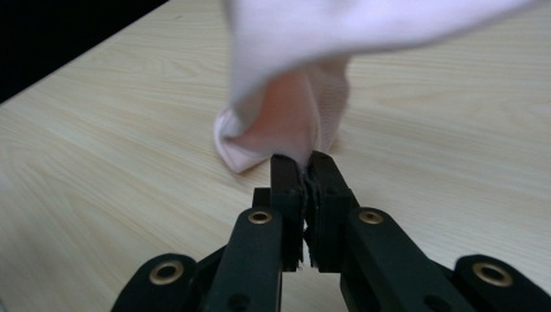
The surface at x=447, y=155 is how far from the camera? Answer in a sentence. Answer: The z-distance from the camera to the surface at x=447, y=155 is 16.6 cm.
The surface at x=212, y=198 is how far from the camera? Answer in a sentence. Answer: The z-distance from the camera to the surface at x=212, y=198 is 18.8 cm.
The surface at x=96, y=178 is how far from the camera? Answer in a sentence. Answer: The z-distance from the camera to the surface at x=96, y=178 is 23.4 cm.
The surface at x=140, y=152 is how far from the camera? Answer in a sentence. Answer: The z-distance from the camera to the surface at x=140, y=152 is 24.2 cm.
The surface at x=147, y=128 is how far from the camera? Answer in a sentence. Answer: The z-distance from the camera to the surface at x=147, y=128 is 26.7 cm.
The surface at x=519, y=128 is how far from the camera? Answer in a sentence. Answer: The z-distance from the camera to the surface at x=519, y=128 is 16.7 cm.
